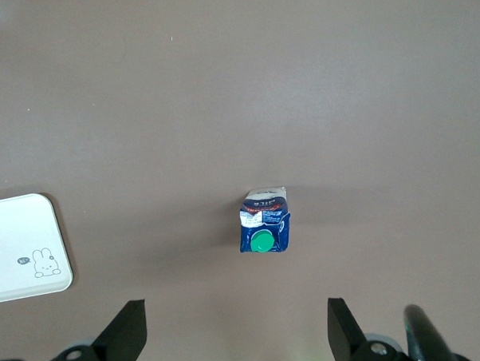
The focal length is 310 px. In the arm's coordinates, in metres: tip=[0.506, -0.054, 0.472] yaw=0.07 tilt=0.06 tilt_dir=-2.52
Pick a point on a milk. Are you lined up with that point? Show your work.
Milk: at (265, 222)
Going straight down, the gripper lands at: (261, 186)
Offset right in the image ≈ 0.010 m
Offset up in the image ≈ -0.026 m
Image right, in the arm's axes = (cos(yaw), sin(yaw)) = (cos(0.07), sin(0.07)) = (0.998, 0.070)
Image up, in the arm's axes = (-sin(yaw), cos(yaw)) = (-0.070, 0.998)
Move = offset right × image right + offset up × image up = 0.010 × (0.998, 0.070) + (-0.026) × (-0.070, 0.998) = (0.012, -0.025) m
New position = tip + move = (0.506, -0.054) + (0.012, -0.025) = (0.518, -0.079) m
Length of the move = √(0.012² + (-0.025)²) = 0.028 m
Lined up (within 0.02 m)? 0.028 ≥ 0.02, so no
